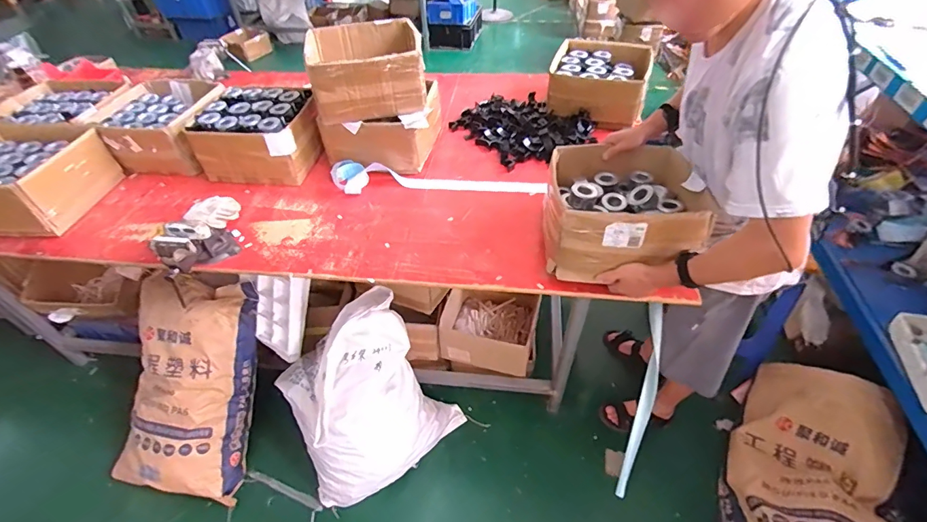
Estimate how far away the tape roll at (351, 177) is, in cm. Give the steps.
Endpoints: (331, 177), (368, 177)
Real size ≈ 11.5 cm
Apparent size = 368 − 331 = 37 px
Focal length ≈ 430 px
Distance = focal length × real size ÷ apparent size = 430 × 11.5 ÷ 37 = 133.6 cm
